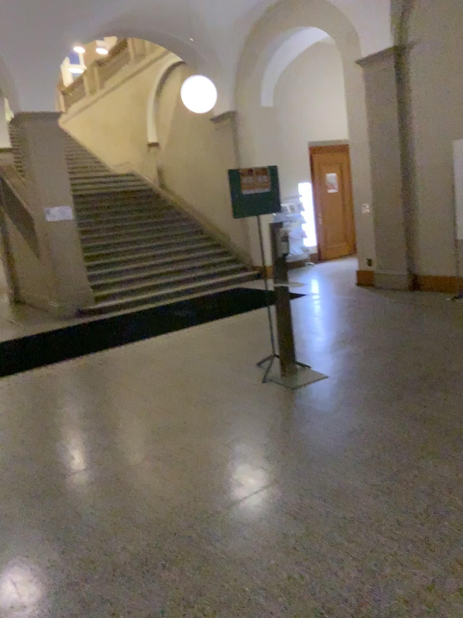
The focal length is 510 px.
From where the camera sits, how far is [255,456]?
10.2ft

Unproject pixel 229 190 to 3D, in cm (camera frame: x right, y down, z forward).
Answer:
(-1, -96, 442)

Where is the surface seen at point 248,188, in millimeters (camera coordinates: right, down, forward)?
(155, -979, 4426)

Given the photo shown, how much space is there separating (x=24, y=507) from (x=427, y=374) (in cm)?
301

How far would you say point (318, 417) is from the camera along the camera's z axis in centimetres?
356

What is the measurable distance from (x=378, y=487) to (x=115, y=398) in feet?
8.07

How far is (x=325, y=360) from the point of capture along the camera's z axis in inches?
185

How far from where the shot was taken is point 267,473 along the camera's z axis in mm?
2912

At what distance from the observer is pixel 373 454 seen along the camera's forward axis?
2975mm

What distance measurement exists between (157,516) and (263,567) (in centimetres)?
67

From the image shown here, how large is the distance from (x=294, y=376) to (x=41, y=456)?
207 centimetres

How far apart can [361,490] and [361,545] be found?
419 mm

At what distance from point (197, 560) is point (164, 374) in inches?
105

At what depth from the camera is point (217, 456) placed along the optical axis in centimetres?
317

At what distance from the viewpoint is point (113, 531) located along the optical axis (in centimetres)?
254

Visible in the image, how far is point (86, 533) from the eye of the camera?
8.34 feet

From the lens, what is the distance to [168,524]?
2547 millimetres

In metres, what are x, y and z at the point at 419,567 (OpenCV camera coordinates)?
(0.76, 1.07, 2.07)
